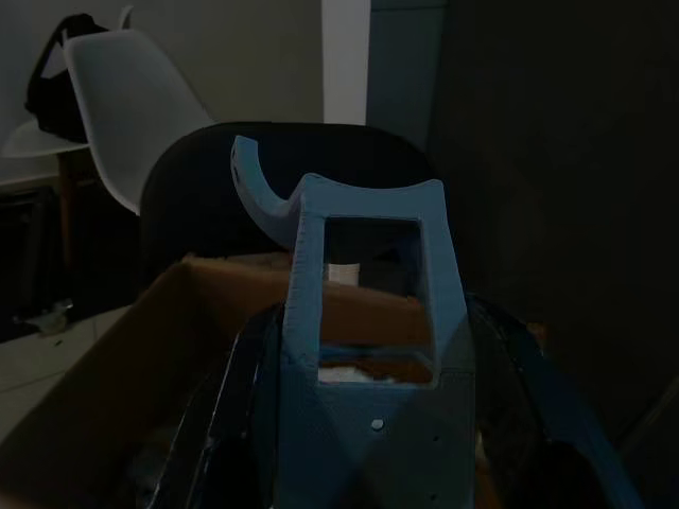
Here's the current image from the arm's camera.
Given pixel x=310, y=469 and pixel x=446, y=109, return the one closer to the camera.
pixel x=310, y=469

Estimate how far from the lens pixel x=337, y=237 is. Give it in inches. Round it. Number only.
4

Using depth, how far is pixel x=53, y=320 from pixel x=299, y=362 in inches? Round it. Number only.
53

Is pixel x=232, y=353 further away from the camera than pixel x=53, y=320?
No.

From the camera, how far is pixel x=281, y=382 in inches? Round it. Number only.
3

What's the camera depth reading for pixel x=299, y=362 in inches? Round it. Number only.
3

